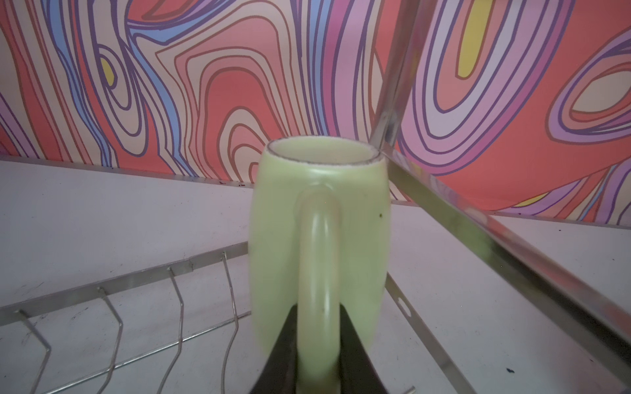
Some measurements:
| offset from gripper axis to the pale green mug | Right 0.1 cm / up 3.9 cm |
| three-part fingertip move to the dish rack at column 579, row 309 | Right 8.0 cm / up 2.8 cm / back 1.7 cm |
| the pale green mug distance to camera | 7.6 cm |
